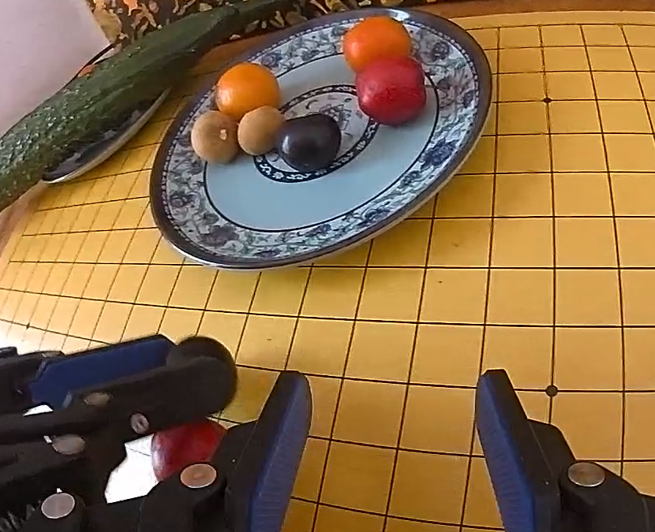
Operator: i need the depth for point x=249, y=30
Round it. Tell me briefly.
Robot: 33 cm from the camera.
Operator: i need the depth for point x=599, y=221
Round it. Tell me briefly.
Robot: 16 cm from the camera.
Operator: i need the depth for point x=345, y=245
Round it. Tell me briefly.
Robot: 17 cm from the camera.
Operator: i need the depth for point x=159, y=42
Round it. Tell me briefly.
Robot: 28 cm from the camera.
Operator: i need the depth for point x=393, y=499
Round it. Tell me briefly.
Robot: 14 cm from the camera.
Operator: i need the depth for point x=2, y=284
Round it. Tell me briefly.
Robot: 30 cm from the camera.
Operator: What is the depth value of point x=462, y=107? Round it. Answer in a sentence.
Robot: It's 20 cm away.
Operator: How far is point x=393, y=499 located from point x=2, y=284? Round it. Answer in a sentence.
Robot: My estimate is 31 cm.
